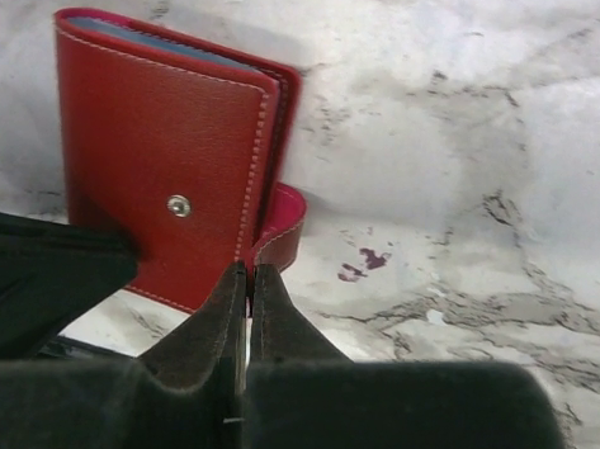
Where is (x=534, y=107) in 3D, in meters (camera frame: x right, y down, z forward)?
(0.065, -0.033, 0.140)

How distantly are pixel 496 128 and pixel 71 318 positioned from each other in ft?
0.49

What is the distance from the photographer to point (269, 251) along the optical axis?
0.17 metres

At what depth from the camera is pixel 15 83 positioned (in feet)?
0.58

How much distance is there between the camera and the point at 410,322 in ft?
0.63

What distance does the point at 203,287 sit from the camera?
186mm

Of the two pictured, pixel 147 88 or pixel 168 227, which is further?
pixel 168 227

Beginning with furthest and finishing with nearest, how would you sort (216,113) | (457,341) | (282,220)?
1. (457,341)
2. (282,220)
3. (216,113)

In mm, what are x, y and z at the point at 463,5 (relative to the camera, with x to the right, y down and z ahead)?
(43, -58, 130)

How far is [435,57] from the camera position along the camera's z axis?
0.456ft

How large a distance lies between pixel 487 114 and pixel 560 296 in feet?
0.23

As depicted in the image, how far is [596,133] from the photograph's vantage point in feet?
0.46

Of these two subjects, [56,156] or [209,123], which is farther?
[56,156]

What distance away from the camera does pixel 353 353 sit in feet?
0.69

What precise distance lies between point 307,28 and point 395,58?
0.03 metres

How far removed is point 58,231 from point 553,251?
162mm

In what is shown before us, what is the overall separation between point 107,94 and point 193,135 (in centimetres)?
2.9

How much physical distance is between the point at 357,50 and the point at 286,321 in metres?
0.09

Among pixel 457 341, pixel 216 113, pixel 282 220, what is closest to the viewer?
pixel 216 113

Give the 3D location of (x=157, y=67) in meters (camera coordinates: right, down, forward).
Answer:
(-0.041, -0.045, 0.139)

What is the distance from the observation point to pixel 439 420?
0.03 m

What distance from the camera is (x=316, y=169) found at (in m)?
0.17

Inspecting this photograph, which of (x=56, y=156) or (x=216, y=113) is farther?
(x=56, y=156)
